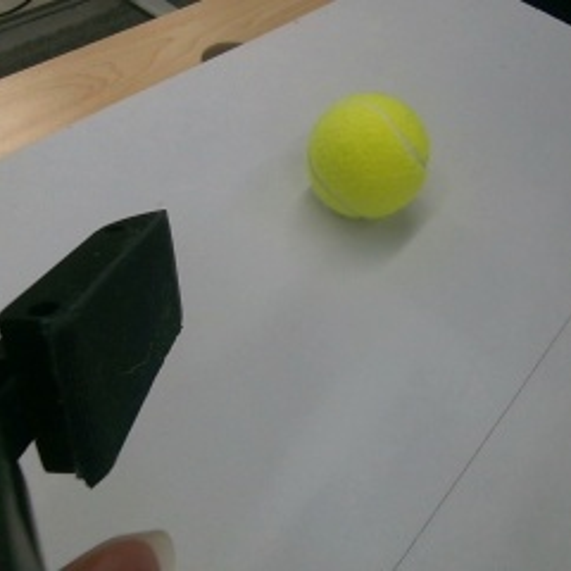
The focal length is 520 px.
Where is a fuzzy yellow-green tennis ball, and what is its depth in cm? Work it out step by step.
Position in the image: (369, 143)
Opposite edges: (368, 93), (368, 217)
Span in pixels = 217 - 93 = 124 px
Real span: about 6.2 cm
Distance from the camera = focal length * real span / span in pixels = 520 * 6.2 / 124 = 26.0 cm
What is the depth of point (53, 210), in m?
0.28
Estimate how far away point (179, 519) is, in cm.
19.5
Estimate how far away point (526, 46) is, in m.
0.44
